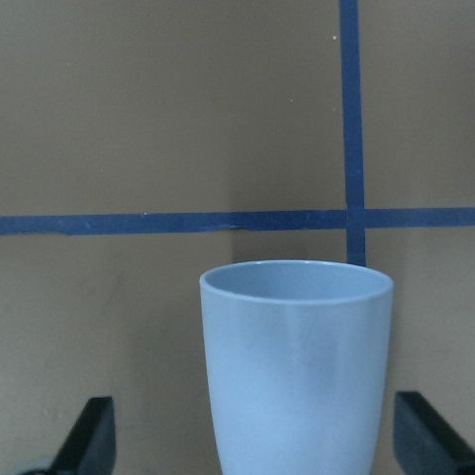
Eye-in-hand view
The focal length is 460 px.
1. For alignment with the cup, how should the TCP move across and up or down in its own frame?
1.6 cm right, 2.5 cm up
